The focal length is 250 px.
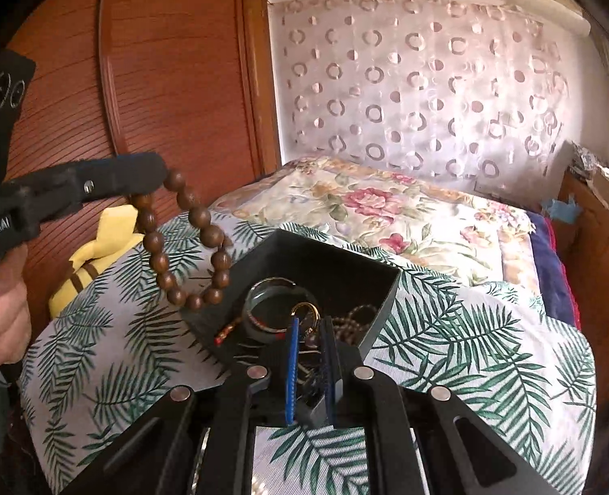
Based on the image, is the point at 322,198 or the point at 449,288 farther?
the point at 322,198

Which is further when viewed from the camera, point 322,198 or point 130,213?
point 322,198

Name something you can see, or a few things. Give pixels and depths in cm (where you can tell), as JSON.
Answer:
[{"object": "thin gold ring", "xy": [307, 310]}, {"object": "thick dark bangle", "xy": [267, 310]}, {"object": "reddish wooden wardrobe", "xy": [170, 71], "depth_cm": 68.4}, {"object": "yellow plush toy", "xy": [97, 249], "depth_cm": 47.6}, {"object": "open dark grey box", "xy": [376, 273], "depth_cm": 19.4}]

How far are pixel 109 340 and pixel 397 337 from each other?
312 mm

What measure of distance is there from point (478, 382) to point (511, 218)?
43.22 inches

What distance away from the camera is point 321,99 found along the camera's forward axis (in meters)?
1.80

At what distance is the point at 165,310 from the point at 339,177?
1106 mm

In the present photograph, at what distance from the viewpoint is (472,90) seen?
1.17 meters

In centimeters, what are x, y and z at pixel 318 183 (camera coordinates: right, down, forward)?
(6.7, -30.2, 115.1)

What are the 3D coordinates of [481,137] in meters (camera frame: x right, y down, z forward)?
(1.253, -0.809, 1.320)

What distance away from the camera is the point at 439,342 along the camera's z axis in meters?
0.18

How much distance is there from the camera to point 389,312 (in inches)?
7.83

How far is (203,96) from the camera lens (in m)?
0.87

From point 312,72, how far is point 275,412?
87.05 inches

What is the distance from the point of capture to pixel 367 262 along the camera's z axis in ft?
0.64

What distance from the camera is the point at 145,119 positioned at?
0.69 meters

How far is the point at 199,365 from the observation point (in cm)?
19.0

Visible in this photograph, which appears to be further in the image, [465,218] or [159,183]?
[465,218]
